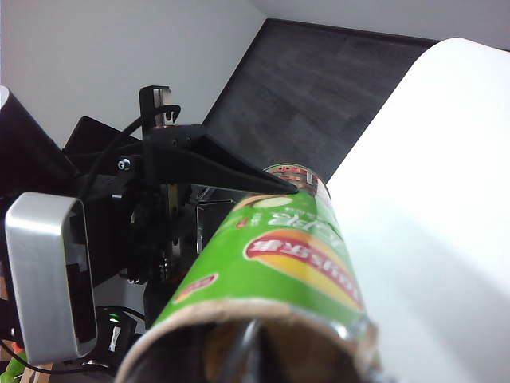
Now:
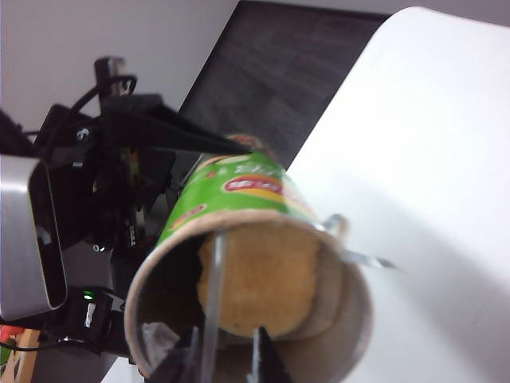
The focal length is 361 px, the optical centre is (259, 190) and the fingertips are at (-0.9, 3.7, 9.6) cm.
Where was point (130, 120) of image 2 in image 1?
[173, 155]
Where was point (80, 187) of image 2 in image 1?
[118, 218]
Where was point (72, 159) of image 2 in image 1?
[111, 191]
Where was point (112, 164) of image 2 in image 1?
[151, 196]
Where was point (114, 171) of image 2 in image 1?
[152, 202]
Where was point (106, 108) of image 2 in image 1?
[149, 141]
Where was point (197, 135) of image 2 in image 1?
[241, 172]
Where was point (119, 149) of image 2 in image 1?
[158, 182]
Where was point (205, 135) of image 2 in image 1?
[251, 172]
